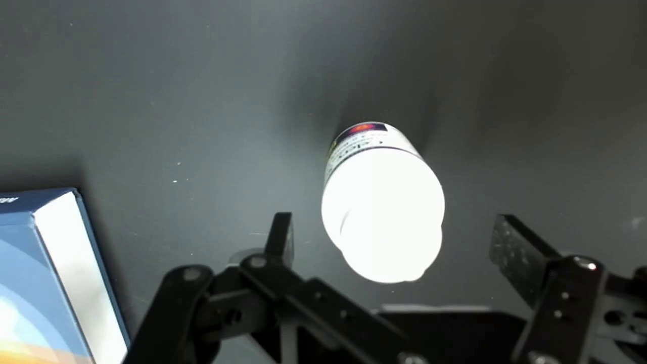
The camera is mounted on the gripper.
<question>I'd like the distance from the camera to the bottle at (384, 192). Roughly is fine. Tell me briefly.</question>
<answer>The depth at the bottle at (384, 192) is 0.15 meters.</answer>
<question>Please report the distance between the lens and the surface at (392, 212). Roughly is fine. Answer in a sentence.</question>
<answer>The z-distance from the camera to the surface at (392, 212) is 0.14 meters.</answer>
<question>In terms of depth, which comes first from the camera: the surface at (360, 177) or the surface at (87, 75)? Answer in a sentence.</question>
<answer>Weighing the surface at (360, 177) against the surface at (87, 75) for camera distance, the nearer is the surface at (360, 177).</answer>
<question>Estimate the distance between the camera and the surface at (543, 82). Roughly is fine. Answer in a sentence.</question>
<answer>The camera is separated from the surface at (543, 82) by 0.22 meters.</answer>
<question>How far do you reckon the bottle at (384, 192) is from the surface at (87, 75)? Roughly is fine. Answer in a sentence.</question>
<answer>The 3D distance between the bottle at (384, 192) and the surface at (87, 75) comes to 0.19 meters.</answer>
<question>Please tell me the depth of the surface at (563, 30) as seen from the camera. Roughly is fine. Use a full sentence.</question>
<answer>The distance from the camera to the surface at (563, 30) comes out to 0.21 meters.</answer>
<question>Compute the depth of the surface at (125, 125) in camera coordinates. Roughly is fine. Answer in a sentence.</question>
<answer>The range from the camera to the surface at (125, 125) is 0.23 meters.</answer>
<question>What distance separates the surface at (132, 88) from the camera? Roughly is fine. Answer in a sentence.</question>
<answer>The camera is separated from the surface at (132, 88) by 0.22 meters.</answer>
